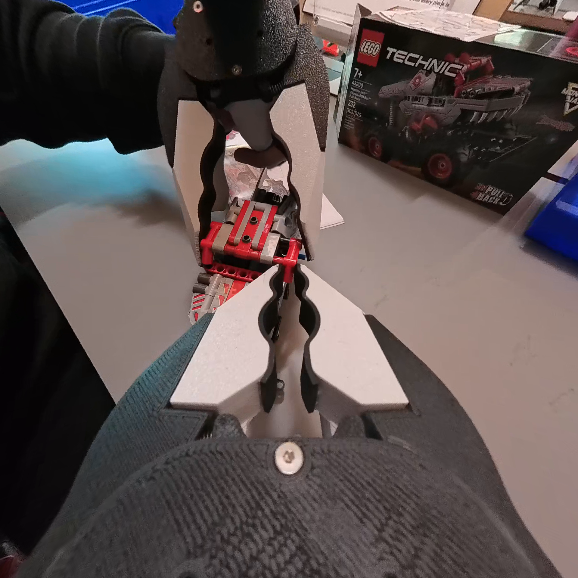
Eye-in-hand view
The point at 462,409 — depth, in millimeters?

Roughly 62 millimeters.

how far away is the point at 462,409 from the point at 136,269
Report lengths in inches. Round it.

Roughly 11 inches.

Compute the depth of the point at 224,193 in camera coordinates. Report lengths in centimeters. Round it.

Roughly 20 centimeters.

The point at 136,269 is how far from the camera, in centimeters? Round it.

Roughly 25 centimeters.

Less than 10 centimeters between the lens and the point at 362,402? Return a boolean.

True

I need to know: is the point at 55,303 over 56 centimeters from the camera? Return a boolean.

False

